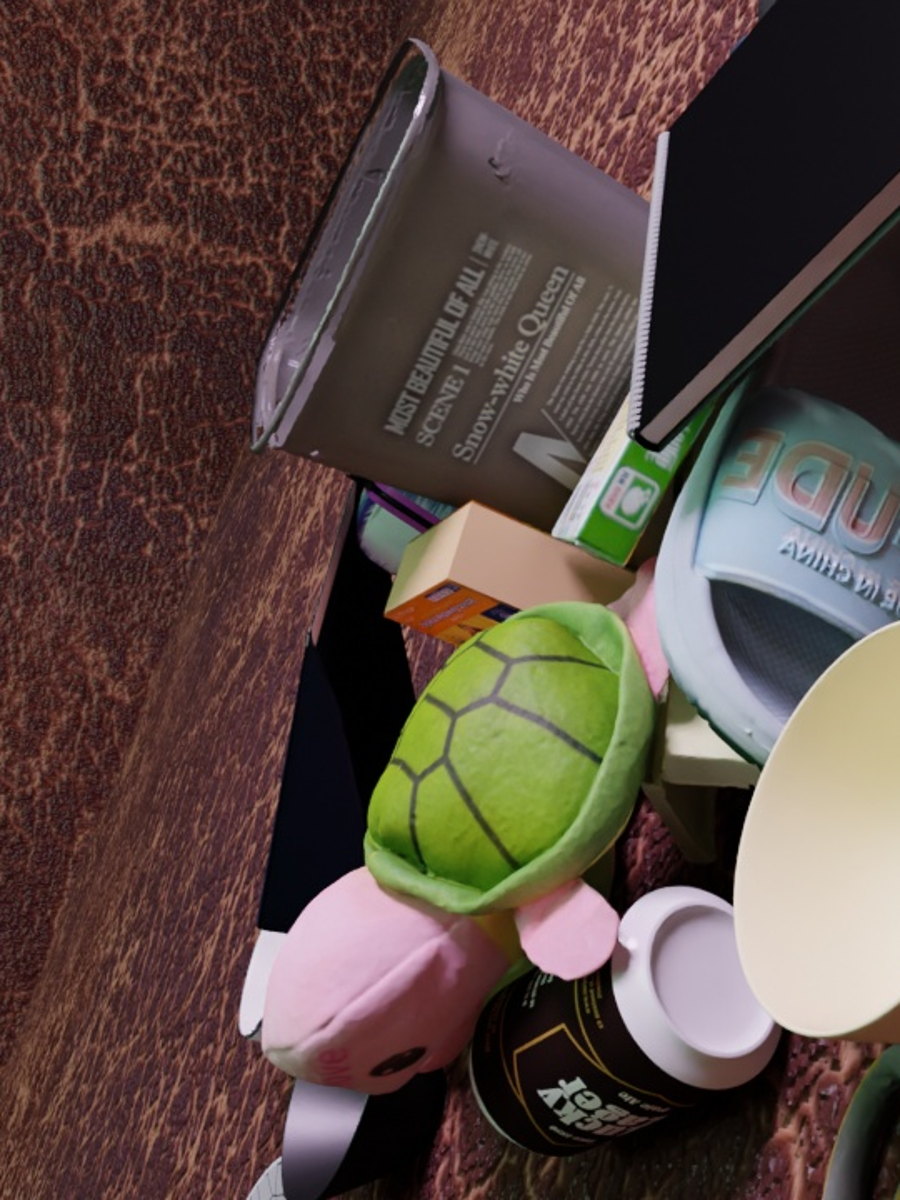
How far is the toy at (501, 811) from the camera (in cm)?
58.6
